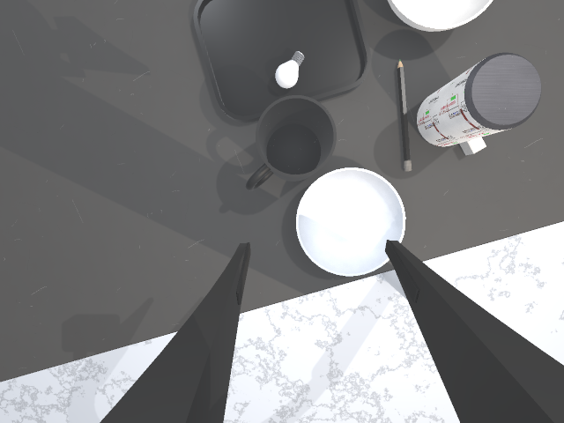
<question>Length of the straight line joining the can seen at (481, 100) and the tray seen at (271, 40)?</question>
<answer>26.1 centimetres</answer>
<question>Length of the straight line joining the pencil seen at (404, 117) and the block seen at (472, 145)?</question>
<answer>9.5 centimetres</answer>
<question>Length of the straight line joining the bulb seen at (289, 71) and the bowl seen at (350, 221)?</question>
<answer>21.1 centimetres</answer>
<question>Length of the straight line joining the mug seen at (293, 139) and pixel (369, 211)?</question>
<answer>14.5 centimetres</answer>
<question>Length of the straight line joining pixel (450, 190) and pixel (278, 179)?</question>
<answer>23.9 centimetres</answer>
<question>Length of the straight line joining pixel (560, 48) and pixel (553, 169)?</question>
<answer>16.0 centimetres</answer>
<question>How far does the pencil seen at (404, 117) lie from the point of view of this shot?</question>
<answer>36.9 centimetres</answer>
